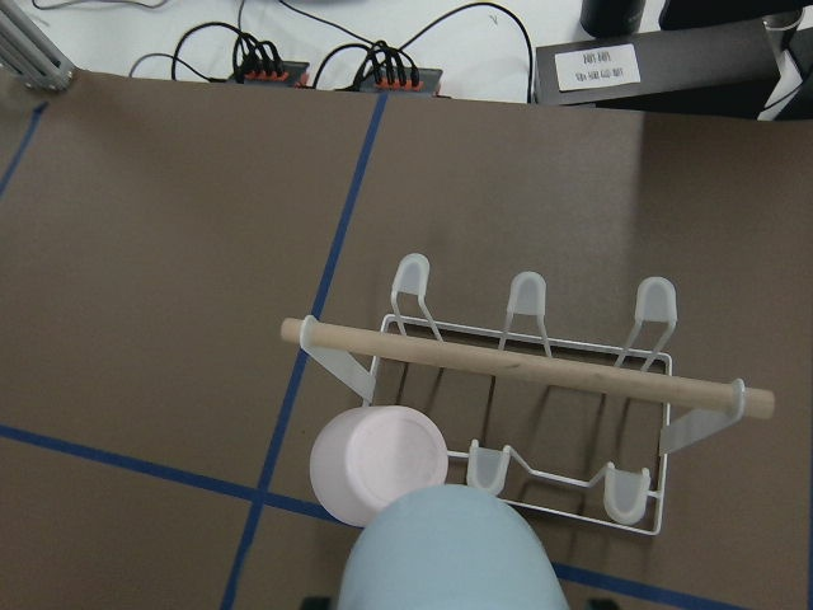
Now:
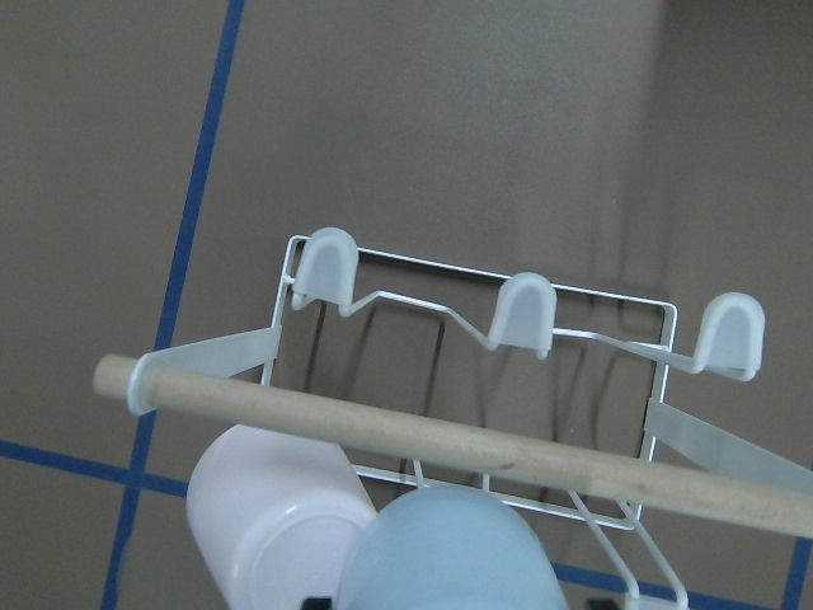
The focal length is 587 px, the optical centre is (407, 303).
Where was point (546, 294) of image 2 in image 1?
[540, 285]
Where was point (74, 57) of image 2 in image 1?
[253, 214]
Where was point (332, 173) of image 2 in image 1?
hidden
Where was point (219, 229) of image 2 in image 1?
[336, 315]
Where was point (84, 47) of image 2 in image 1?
[260, 208]
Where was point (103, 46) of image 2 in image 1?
[272, 207]
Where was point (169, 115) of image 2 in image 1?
[309, 245]
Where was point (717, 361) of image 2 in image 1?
[649, 316]
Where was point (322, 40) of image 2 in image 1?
[409, 197]
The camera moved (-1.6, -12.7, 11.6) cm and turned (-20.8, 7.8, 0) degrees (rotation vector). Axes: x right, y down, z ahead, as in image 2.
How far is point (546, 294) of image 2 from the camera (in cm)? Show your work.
Same point in image 1: (540, 285)
Lens distortion: small
Without the rotation = (540, 285) rotated by (20.8, -7.8, 0) degrees = (464, 62)
Disparity in y = 62 - 294 = -232 px
Pixels from centre = 62 - 303 = -241 px
Depth = (focal length * move down - pixels from centre * move ahead) / disparity = (587 * (-12.7) - (-241) * 11.6) / (-232) = (-7454.9 - (-2795.6)) / (-232) = -4659.3 / (-232) = 20.1 cm
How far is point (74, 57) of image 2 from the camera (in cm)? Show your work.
Same point in image 1: (253, 214)
Lens distortion: small
Without the rotation = (253, 214) rotated by (20.8, -7.8, 0) degrees = (134, -40)
Disparity in y = -40 - 57 = -97 px
Pixels from centre = -40 - 303 = -343 px
Depth = (focal length * move down - pixels from centre * move ahead) / disparity = (587 * (-12.7) - (-343) * 11.6) / (-97) = (-7454.9 - (-3978.8)) / (-97) = -3476.1 / (-97) = 35.8 cm
